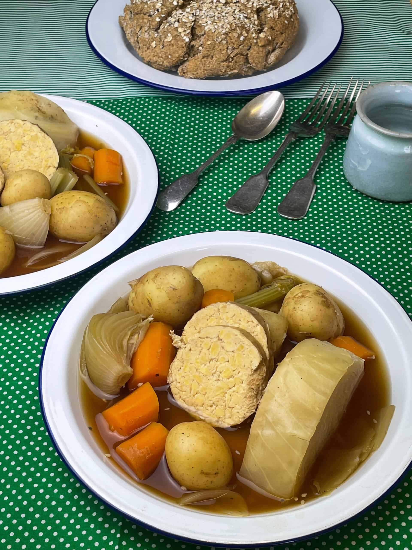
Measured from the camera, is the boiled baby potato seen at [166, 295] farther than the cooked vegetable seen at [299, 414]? Yep.
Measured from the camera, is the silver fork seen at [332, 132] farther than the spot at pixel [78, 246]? Yep.
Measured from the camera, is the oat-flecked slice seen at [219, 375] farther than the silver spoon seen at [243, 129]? Nope.
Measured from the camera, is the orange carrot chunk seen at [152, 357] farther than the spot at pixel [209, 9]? Nope.
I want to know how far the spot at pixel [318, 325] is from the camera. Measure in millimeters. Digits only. 505
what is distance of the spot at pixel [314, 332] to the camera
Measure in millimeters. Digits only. 506
